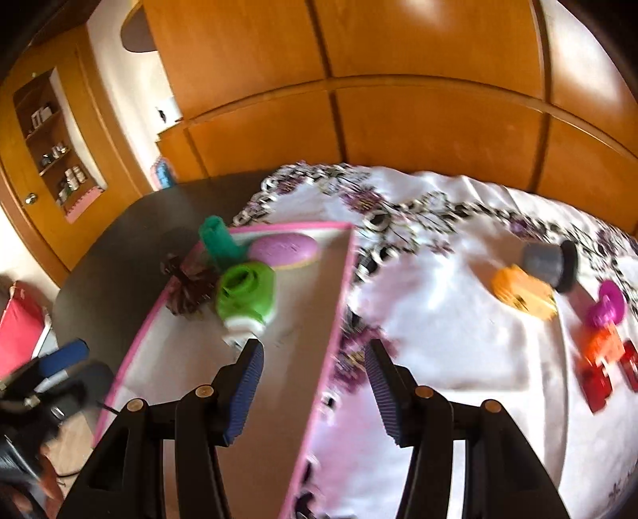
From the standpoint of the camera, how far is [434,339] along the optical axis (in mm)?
170

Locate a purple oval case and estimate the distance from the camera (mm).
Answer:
(285,248), 233 mm

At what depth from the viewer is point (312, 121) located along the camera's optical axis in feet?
1.284

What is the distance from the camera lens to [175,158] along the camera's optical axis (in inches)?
23.31

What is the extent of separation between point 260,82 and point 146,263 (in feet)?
1.298

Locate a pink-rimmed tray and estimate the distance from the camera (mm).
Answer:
[339, 304], 174 mm

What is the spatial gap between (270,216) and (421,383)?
0.278 metres

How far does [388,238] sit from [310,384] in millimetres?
173

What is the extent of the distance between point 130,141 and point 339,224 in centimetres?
187.2

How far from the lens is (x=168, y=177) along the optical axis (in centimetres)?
70.5

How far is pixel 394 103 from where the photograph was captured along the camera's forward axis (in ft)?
1.029

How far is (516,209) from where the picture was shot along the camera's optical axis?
248 mm

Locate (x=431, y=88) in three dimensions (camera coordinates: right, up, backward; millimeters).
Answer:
(186, 300, -267)

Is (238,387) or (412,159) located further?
(412,159)

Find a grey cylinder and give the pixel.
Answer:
(548, 264)

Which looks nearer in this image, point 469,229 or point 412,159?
point 469,229

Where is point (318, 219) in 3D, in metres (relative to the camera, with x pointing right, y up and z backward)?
(0.006, 0.072, -0.293)

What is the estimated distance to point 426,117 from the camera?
310 mm

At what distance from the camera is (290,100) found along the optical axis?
14.54 inches

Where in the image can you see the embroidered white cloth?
(439, 339)

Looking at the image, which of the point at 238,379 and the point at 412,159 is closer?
the point at 238,379
